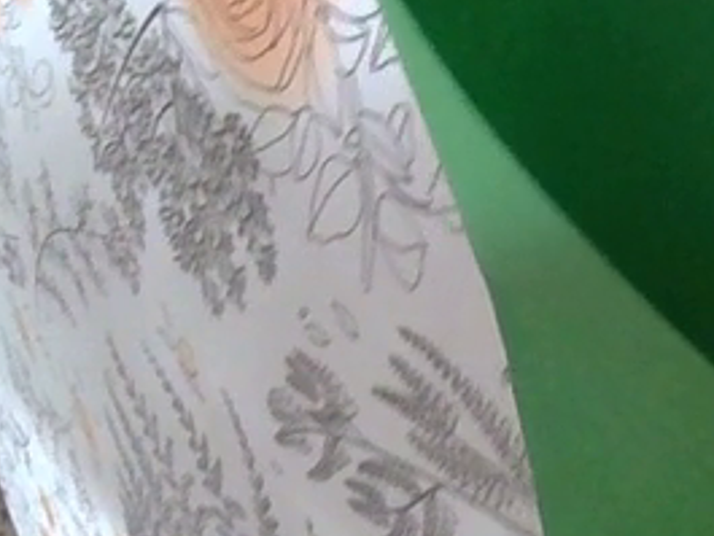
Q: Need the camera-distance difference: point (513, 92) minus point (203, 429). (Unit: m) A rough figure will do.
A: -0.12
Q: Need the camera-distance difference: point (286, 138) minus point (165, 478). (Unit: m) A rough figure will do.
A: -0.11
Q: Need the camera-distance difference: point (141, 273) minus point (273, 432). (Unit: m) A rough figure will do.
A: 0.04
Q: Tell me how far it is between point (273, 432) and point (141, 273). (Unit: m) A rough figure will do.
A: 0.05
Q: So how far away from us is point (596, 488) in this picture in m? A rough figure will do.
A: 0.08
